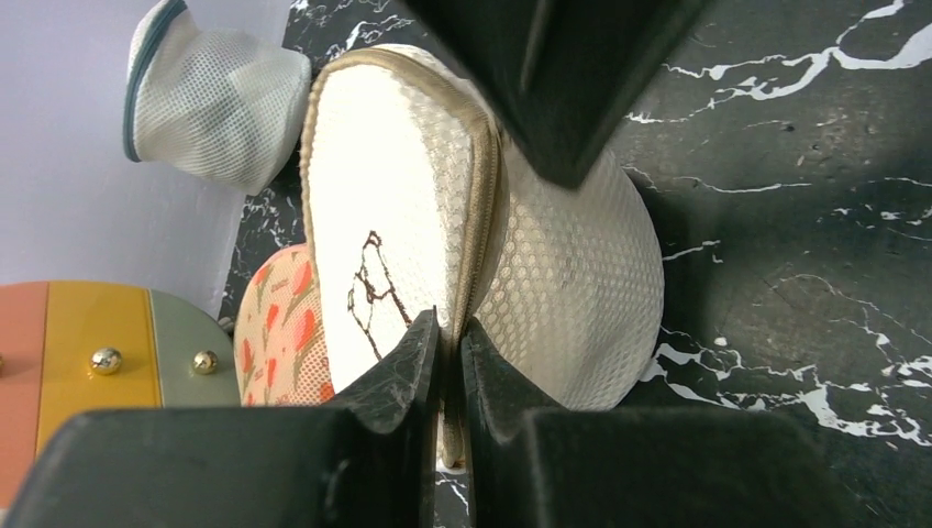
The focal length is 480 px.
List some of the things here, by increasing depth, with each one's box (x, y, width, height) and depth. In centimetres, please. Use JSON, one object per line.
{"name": "orange patterned mesh bag", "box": [234, 244, 100, 162], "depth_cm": 35.0}
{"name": "multicolored drawer cabinet", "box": [0, 282, 240, 237], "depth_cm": 38.8}

